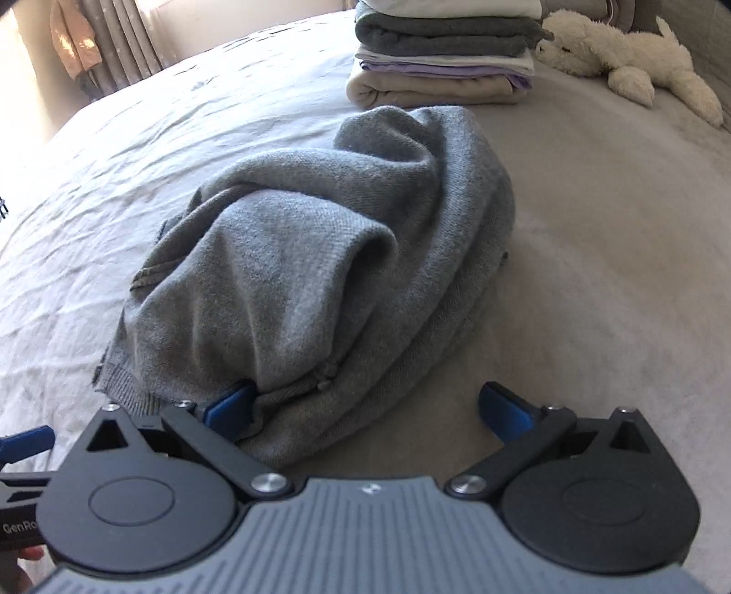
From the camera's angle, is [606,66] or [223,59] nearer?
[606,66]

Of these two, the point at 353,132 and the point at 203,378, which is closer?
the point at 203,378

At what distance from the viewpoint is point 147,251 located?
0.24 meters

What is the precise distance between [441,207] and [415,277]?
0.104 ft

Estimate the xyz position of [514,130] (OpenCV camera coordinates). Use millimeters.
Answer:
(132, -157, 260)

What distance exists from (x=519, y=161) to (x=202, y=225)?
229mm

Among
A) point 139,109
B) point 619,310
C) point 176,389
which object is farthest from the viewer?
point 139,109

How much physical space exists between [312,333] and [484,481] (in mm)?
70

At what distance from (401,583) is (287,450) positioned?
8.8cm

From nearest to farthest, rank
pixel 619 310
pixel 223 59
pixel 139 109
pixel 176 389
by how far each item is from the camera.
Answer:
pixel 176 389 → pixel 619 310 → pixel 139 109 → pixel 223 59

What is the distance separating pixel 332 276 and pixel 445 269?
0.04 m

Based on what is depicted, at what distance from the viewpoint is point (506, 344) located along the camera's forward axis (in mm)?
151

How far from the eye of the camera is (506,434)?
101 mm

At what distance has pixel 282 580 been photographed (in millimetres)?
34

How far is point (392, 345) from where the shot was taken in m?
0.12

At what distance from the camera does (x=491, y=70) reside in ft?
0.81

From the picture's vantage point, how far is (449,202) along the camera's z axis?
0.12m

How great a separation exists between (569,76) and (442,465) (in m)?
0.50

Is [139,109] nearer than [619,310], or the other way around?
[619,310]

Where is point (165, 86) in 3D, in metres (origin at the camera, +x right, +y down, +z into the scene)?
(-0.580, -0.617, 0.685)

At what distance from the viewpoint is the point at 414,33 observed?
0.23 metres

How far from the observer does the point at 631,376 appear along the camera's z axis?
12.8 cm

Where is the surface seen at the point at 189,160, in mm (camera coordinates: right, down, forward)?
(-203, -162, 320)
